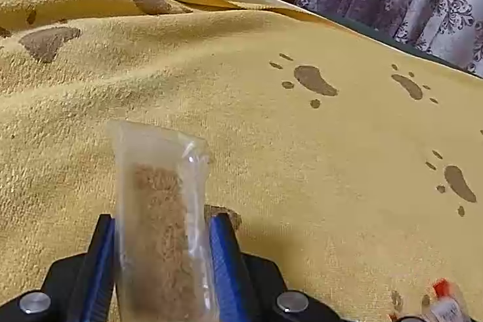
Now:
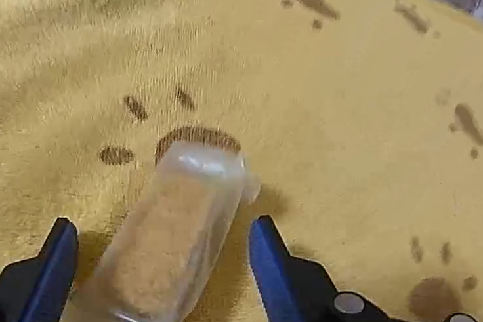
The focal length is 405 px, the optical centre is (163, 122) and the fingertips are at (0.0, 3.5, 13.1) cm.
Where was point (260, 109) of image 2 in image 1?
[264, 185]
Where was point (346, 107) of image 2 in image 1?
[339, 177]
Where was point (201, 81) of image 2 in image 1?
[211, 162]
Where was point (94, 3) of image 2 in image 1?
[118, 97]
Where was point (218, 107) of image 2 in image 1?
[227, 185]
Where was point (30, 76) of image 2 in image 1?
[67, 162]
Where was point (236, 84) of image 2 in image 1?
[242, 164]
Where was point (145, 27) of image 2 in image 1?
[163, 116]
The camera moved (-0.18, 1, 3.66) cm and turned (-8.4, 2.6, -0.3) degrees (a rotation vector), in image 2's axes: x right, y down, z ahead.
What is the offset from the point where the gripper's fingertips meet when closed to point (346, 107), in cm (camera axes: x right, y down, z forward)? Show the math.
Match in image 1: (339, 177)
Lens distortion: significant, but it mostly cancels in the depth
Without the rotation = (339, 177) rotated by (8.4, -2.6, 0.3) degrees = (316, 118)
Parallax in x = 316 - 346 = -30 px
Pixels from centre = 316 - 163 = 153 px
Depth = (focal length * move right - pixels from centre * move ahead) / parallax = (405 * (-0.18) - 153 * 3.66) / (-30) = (-72.9 - 559.98) / (-30) = -632.88 / (-30) = 21.1 cm
Right of the camera: about 10.3 cm
Down from the camera: about -0.8 cm
Offset = (right, down, depth) - fingertips = (10.3, -0.8, 21.1) - (0.0, 3.5, 13.1) = (10.3, -4.3, 8.0) cm
Between the fingers? no
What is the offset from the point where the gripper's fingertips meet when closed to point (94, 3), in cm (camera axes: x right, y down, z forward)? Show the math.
Match in image 1: (118, 97)
Lens distortion: too large to triangulate
Depth by eye: about 19.6 cm
Right of the camera: about -3.5 cm
Down from the camera: about -6.0 cm
Offset = (right, down, depth) - fingertips = (-3.5, -6.0, 19.6) - (0.0, 3.5, 13.1) = (-3.5, -9.5, 6.5) cm
Between the fingers? no
